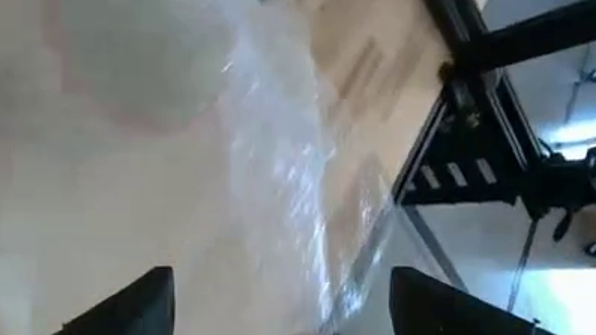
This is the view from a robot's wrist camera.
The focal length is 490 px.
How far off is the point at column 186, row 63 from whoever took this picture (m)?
0.347 metres.
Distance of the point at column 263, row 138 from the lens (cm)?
39.0 centimetres.
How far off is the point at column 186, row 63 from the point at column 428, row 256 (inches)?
75.2 inches.
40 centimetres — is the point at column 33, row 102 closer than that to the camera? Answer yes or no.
Yes.
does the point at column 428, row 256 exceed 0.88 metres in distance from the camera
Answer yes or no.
Yes.
